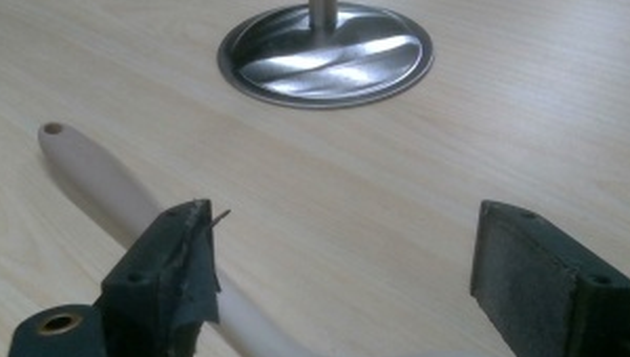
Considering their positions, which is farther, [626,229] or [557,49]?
[557,49]

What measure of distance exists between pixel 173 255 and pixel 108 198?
0.548 feet

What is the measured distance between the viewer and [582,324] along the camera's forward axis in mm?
69

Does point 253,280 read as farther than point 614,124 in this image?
No

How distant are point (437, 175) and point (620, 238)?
3.24 inches

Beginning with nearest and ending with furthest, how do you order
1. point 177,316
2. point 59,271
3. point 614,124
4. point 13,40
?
point 177,316, point 59,271, point 614,124, point 13,40

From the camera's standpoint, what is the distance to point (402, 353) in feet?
0.535

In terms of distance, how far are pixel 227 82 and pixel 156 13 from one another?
0.427 ft

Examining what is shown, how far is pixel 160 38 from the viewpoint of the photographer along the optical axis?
1.120 ft

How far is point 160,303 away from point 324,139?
19.2 cm

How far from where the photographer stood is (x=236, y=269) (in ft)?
0.626

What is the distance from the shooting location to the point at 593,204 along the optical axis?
0.702ft

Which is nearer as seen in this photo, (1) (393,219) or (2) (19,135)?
(1) (393,219)

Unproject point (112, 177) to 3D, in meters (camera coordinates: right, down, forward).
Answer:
(-0.104, 0.000, 0.232)

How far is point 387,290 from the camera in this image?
0.182 metres

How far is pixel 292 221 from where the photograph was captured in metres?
0.209

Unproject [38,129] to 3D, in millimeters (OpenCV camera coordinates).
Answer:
(-164, -29, 266)

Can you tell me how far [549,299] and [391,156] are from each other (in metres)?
0.168

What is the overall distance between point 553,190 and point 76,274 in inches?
8.71

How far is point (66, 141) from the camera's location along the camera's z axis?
0.810ft

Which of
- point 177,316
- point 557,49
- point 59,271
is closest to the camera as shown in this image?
point 177,316

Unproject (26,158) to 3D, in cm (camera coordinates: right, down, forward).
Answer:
(-15.9, -1.1, 24.6)

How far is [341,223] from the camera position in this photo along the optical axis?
0.208 metres
